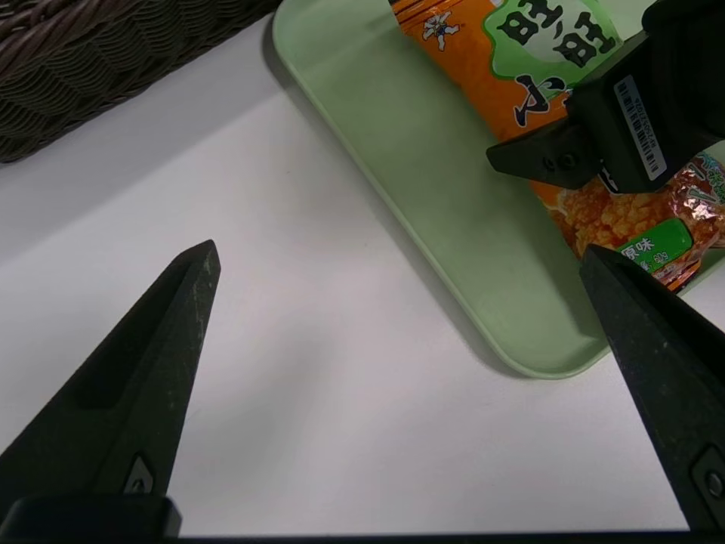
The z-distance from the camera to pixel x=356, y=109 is 28.3 cm.
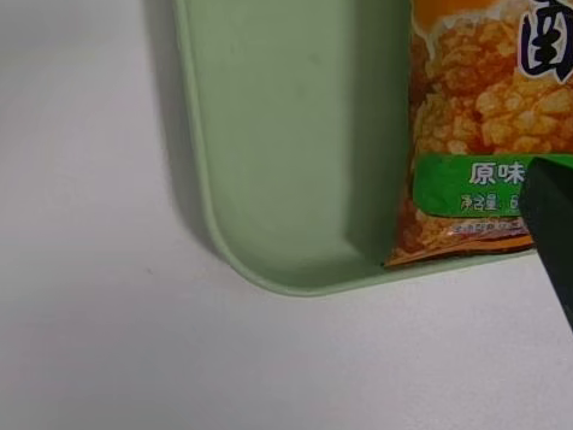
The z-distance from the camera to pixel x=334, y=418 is 26.9 cm.
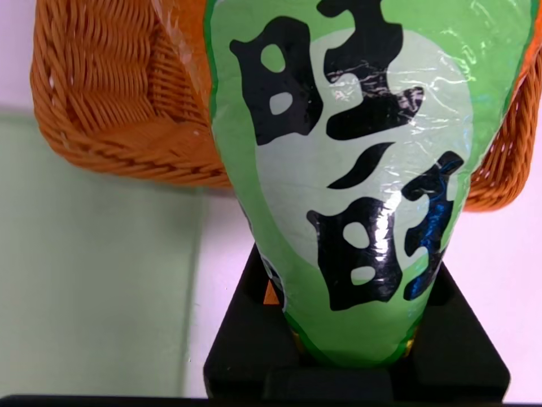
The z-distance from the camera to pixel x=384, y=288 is 6.0 cm.
